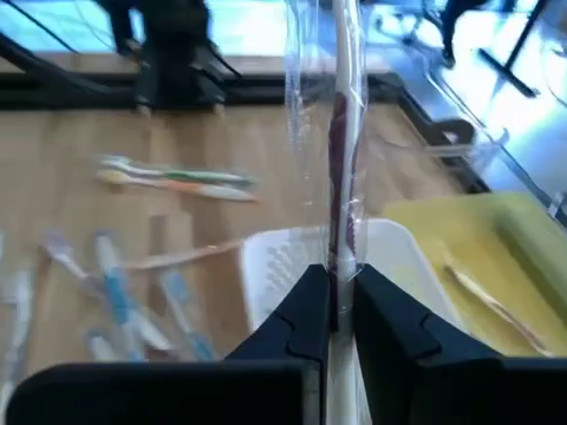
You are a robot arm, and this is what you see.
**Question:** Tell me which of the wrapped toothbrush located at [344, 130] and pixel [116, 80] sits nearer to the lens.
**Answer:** the wrapped toothbrush located at [344, 130]

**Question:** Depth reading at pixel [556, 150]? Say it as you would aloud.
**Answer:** eighty-five inches

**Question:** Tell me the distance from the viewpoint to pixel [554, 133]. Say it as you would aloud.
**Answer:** ninety inches

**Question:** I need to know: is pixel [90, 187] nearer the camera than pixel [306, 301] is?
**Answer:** no

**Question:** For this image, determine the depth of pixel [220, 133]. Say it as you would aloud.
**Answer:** twenty-two inches

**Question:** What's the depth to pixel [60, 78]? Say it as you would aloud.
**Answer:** twenty-one inches

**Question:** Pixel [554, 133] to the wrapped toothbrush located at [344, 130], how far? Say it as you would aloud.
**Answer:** one hundred eleven inches

